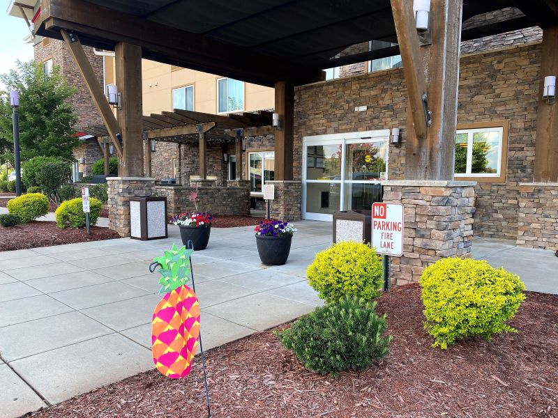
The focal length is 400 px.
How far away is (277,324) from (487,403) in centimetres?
200

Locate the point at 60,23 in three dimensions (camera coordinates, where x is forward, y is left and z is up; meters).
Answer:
(8.38, 4.56, 3.87)

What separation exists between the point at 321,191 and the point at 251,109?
19.9ft

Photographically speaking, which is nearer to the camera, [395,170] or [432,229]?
[432,229]

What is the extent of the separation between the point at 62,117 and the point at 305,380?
65.6 ft

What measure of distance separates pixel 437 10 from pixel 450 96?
3.50 feet

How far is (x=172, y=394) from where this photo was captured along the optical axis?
262 cm

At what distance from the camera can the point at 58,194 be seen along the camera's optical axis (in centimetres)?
1495

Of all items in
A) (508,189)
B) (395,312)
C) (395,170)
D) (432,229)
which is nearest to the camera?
(395,312)

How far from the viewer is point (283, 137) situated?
13586 mm

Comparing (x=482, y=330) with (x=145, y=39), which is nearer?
(x=482, y=330)

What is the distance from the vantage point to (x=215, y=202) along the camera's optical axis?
49.6 ft

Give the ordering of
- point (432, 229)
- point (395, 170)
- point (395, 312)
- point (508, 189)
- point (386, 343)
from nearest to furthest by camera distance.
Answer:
1. point (386, 343)
2. point (395, 312)
3. point (432, 229)
4. point (508, 189)
5. point (395, 170)

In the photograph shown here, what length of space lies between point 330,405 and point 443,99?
3.95 meters

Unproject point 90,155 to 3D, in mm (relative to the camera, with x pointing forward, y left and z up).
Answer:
(26359, 12365, 3497)

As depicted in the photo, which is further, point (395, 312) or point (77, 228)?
point (77, 228)

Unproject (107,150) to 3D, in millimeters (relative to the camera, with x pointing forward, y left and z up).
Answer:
(21391, 9107, 3097)

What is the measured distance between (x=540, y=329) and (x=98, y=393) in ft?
11.9

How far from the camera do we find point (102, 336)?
3.73 meters

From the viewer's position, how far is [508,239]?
952cm

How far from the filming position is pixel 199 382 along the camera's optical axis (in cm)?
278

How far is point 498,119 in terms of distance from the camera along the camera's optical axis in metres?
9.49

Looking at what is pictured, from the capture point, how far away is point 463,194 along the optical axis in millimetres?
5133
